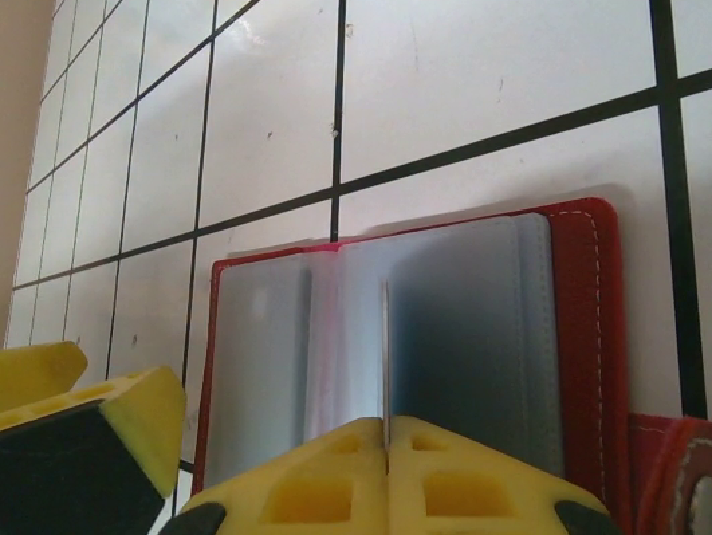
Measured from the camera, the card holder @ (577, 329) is 10.2 cm away.
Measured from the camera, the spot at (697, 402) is 8.9 cm away.
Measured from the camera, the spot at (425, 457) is 7.5 cm away.
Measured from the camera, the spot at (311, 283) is 16.0 cm away.
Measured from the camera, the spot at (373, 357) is 13.8 cm away.
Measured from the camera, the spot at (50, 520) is 13.0 cm away.
